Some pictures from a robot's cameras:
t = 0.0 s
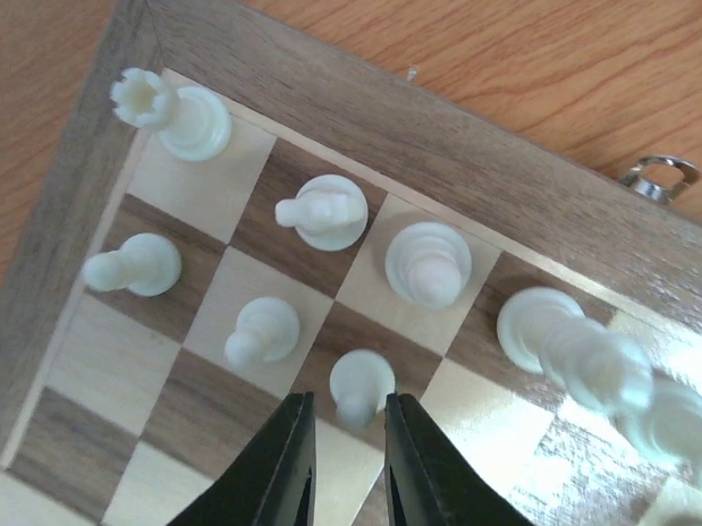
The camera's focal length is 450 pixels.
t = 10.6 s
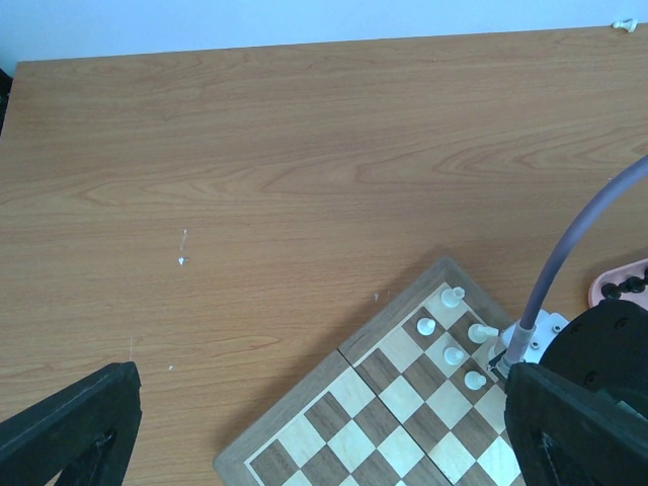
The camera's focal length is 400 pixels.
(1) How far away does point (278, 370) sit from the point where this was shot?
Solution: approximately 378 millimeters
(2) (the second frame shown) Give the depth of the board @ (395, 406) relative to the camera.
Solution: approximately 345 millimeters
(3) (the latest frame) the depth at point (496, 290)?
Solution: approximately 406 millimeters
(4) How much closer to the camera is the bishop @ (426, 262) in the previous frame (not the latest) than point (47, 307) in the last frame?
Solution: 319 millimeters
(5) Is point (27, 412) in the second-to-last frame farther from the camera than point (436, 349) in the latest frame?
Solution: no
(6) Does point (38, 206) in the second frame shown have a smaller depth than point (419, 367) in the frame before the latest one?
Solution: no
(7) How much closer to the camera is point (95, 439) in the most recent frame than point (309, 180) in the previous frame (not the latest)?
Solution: 30 millimeters
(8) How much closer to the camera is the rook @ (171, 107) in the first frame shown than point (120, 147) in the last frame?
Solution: 374 millimeters
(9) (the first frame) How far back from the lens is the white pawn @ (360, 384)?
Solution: approximately 106 millimeters
